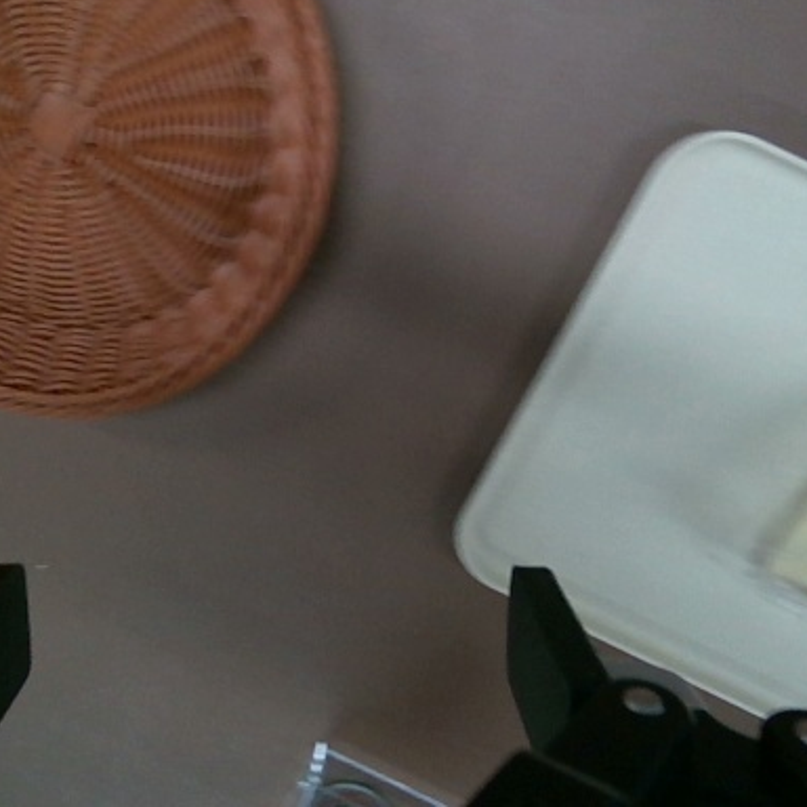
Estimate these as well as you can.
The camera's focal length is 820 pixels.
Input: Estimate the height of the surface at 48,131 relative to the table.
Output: Its height is 1.5 centimeters.
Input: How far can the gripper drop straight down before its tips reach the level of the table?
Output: The tips are 27.3 centimeters up.
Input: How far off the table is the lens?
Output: It's 41.5 centimeters up.
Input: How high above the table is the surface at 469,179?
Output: Its height is 0.0 centimeters.
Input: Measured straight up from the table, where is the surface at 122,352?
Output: Its height is 2.9 centimeters.
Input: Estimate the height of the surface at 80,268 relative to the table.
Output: Its height is 1.5 centimeters.
